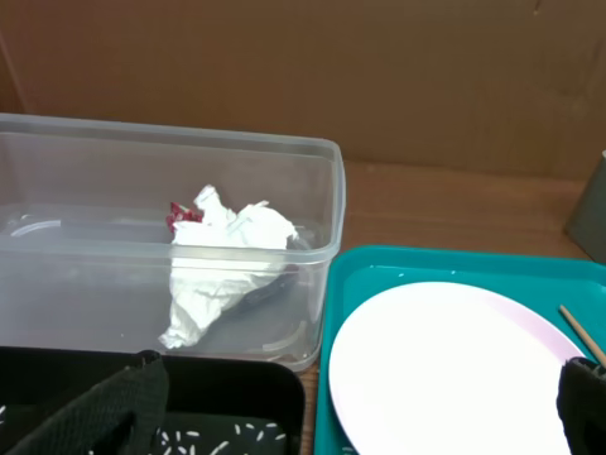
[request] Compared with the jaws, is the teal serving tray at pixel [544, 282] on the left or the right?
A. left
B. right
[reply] B.
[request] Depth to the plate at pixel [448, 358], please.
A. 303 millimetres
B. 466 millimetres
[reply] A.
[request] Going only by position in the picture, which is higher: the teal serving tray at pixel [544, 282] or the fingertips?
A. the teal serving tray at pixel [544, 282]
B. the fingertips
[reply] A.
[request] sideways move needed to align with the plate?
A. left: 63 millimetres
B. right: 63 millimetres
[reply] B.
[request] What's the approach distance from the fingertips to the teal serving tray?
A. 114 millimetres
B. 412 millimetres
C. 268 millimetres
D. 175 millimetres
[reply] C.
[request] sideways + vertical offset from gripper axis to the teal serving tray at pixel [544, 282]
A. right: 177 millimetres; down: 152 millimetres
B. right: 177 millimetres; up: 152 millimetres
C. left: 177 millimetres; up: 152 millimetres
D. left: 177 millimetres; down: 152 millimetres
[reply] A.
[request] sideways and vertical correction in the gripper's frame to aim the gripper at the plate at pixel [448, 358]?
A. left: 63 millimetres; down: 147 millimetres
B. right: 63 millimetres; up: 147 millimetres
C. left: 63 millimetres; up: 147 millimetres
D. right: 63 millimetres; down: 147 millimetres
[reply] D.
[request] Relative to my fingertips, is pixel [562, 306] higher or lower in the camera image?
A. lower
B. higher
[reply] B.
